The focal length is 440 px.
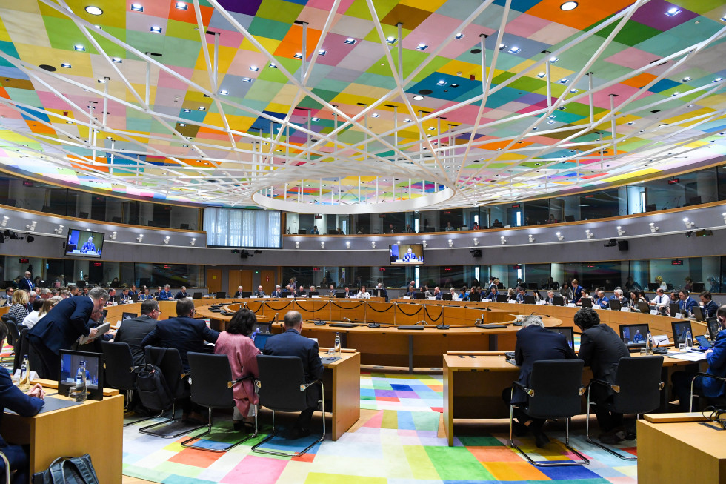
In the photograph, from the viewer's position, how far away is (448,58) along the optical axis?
26.2ft

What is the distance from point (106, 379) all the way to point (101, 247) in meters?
15.3

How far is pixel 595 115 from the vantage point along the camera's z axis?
11234 mm

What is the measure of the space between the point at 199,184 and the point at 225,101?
673 centimetres

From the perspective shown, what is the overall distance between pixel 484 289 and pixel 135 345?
58.9 feet

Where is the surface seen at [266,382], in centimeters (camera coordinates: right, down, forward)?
(-97, 140, 443)

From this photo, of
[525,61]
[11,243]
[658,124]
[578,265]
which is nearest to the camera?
[525,61]

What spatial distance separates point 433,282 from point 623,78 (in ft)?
52.8

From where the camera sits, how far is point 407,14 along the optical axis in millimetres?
6625

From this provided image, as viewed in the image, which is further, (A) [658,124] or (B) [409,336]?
(A) [658,124]

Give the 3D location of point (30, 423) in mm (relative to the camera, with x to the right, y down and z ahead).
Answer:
(-2003, 1094, 2678)

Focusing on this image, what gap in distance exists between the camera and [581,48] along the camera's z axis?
25.1 feet

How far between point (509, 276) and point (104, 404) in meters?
19.8

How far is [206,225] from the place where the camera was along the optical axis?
22.4m

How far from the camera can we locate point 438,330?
8.06 metres

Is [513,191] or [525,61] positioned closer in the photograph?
[525,61]

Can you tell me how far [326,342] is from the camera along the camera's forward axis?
900cm

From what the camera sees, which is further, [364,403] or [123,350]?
[364,403]

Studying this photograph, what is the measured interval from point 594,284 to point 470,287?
18.3ft

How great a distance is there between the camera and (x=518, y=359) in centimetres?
467

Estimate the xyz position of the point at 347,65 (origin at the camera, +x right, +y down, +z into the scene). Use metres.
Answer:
(-0.28, -3.28, 8.25)

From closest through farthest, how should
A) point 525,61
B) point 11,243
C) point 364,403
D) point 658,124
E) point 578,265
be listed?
point 364,403
point 525,61
point 658,124
point 11,243
point 578,265

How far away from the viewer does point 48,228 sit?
16953mm
